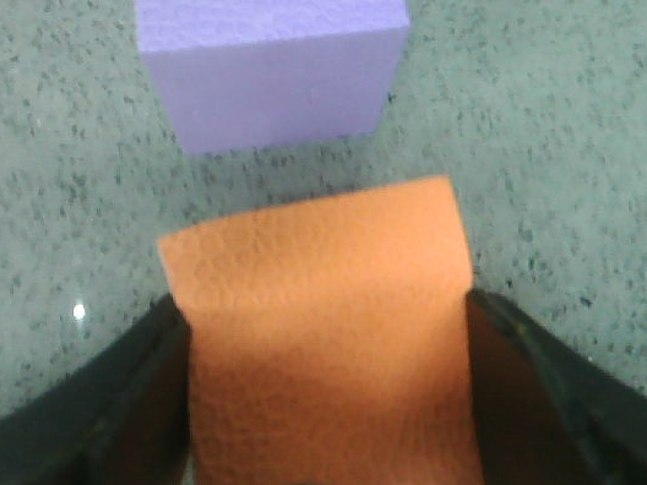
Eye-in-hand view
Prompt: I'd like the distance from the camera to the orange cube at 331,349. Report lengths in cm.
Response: 10.9 cm

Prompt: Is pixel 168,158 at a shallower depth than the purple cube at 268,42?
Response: nope

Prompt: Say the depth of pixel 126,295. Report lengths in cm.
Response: 17.3 cm

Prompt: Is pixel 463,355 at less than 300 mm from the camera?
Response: yep

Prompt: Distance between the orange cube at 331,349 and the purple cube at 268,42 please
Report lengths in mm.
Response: 67 mm

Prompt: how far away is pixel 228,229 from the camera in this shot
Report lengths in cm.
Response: 11.3 cm

